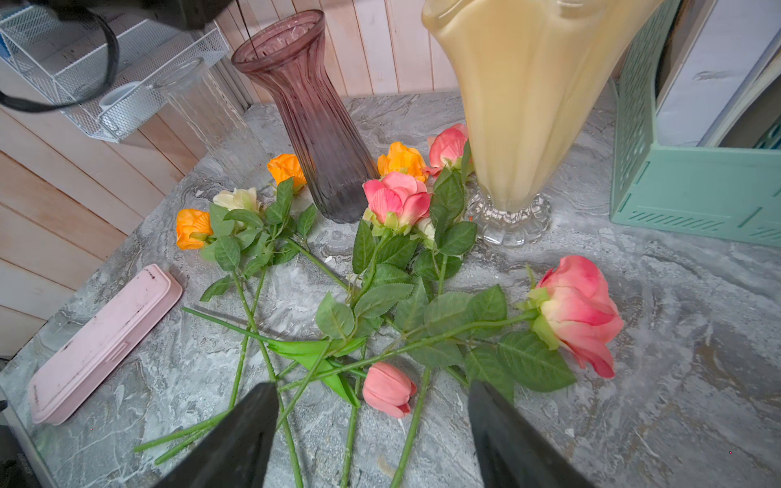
Which side of the cream rose at 236,198 is its near side to the gripper, right or left, as the camera sees it?
Options: left | right
right
Which direction should the pink rose at 397,196 be pushed, away from the camera or toward the camera, so it ends up the same distance from the lens as the cream rose at 236,198?
Options: toward the camera | away from the camera
away from the camera
If the cream rose at 236,198 is pushed straight away from the pink rose at 397,196, which way does the cream rose at 236,198 slide in the image, left or right?
Options: left | right
left
